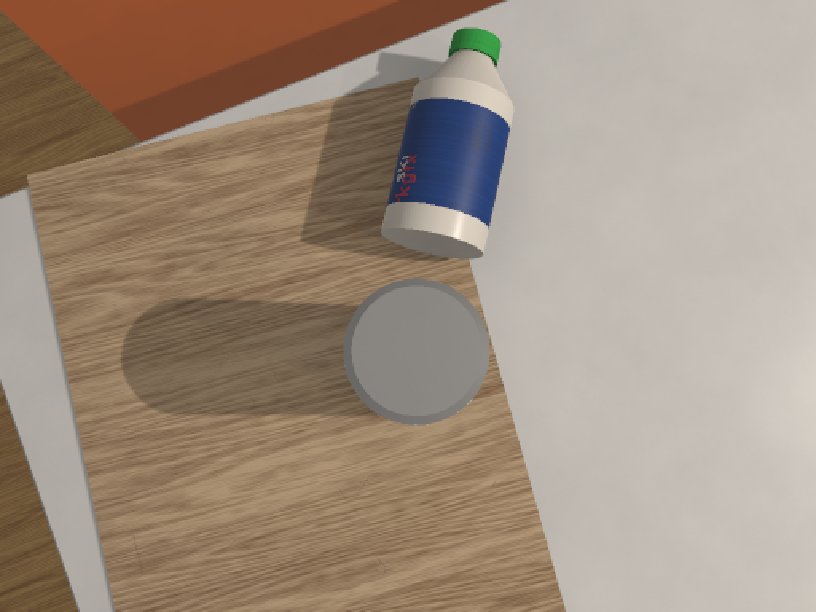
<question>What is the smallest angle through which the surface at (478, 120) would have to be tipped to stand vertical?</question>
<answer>roughly 69 degrees</answer>
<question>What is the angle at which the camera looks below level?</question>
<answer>roughly 83 degrees</answer>
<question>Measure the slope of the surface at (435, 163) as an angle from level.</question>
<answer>roughly 14 degrees</answer>
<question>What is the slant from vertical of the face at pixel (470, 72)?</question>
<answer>roughly 56 degrees</answer>
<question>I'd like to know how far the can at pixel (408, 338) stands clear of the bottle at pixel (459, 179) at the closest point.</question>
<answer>roughly 0.035 metres</answer>
